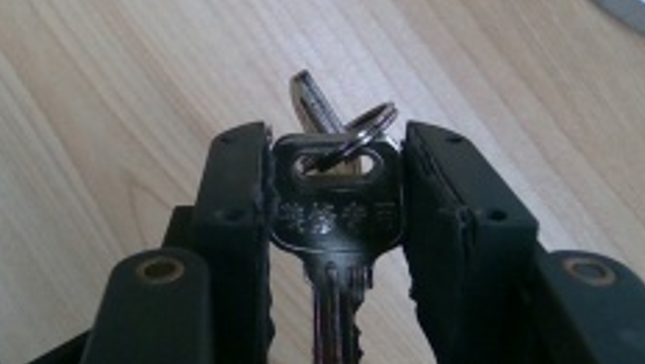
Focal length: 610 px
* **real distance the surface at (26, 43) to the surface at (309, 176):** 153 millimetres
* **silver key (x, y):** (329, 234)
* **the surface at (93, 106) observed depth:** 197 millimetres
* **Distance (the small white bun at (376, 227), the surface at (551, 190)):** Small white bun not visible
